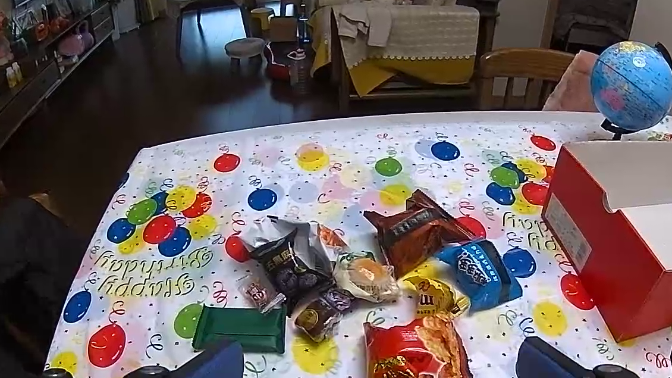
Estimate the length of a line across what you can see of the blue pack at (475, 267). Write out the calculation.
Actual size ≈ 7.4 cm
Edge pixels: (461, 243), (499, 305)
Apparent size = √((499 − 461)² + (305 − 243)²) = 73 px
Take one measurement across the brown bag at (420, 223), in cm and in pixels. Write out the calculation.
Actual size ≈ 8.1 cm
Edge pixels: (379, 246), (445, 211)
Apparent size = √((445 − 379)² + (246 − 211)²) = 75 px
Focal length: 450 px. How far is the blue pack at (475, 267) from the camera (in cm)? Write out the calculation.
Distance from the camera = focal length × actual size ÷ apparent size = 450 × 7.4 ÷ 73 = 45.6 cm
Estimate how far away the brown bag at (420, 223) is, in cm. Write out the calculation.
Distance from the camera = focal length × actual size ÷ apparent size = 450 × 8.1 ÷ 75 = 48.6 cm
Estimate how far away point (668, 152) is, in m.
0.525
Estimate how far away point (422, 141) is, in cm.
68.1
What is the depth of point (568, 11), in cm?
314.9
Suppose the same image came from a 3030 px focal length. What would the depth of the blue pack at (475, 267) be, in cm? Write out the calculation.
Distance from the camera = focal length × actual size ÷ apparent size = 3030 × 7.4 ÷ 73 = 307.2 cm
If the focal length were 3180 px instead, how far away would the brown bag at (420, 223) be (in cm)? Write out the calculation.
Distance from the camera = focal length × actual size ÷ apparent size = 3180 × 8.1 ÷ 75 = 343.4 cm
